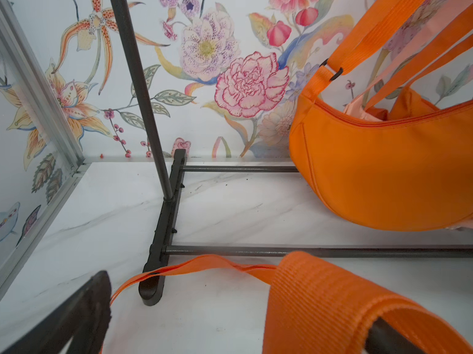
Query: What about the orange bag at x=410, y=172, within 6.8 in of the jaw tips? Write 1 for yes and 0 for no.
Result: 0
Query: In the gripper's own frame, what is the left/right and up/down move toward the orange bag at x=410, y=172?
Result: right by 10.8 in and down by 1.9 in
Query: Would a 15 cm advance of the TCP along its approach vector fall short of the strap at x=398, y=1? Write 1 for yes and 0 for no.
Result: 1
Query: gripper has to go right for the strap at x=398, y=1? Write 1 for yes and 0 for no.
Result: 1
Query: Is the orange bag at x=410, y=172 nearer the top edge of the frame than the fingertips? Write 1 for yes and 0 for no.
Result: 1
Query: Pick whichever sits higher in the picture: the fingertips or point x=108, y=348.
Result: the fingertips
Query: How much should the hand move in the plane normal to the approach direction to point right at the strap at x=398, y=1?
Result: right by 7.7 in and up by 5.3 in
